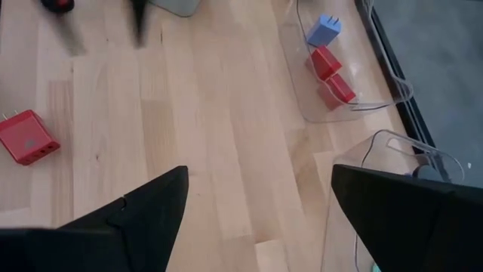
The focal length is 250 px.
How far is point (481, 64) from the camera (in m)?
2.142
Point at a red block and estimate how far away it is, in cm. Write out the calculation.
Location: (327, 65)
Opposite edges: (313, 51), (333, 74)
Apparent size = sqrt((333 - 313)**2 + (74 - 51)**2) = 30 px
Actual size ~ 5.9 cm
Depth = focal length * actual size / apparent size = 250 * 5.9 / 30 = 49.2 cm
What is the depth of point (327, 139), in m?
0.462
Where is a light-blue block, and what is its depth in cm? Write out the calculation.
Location: (324, 31)
Opposite edges: (315, 24), (333, 38)
Apparent size = sqrt((333 - 315)**2 + (38 - 24)**2) = 23 px
Actual size ~ 4.7 cm
Depth = focal length * actual size / apparent size = 250 * 4.7 / 23 = 51.1 cm
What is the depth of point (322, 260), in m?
0.386
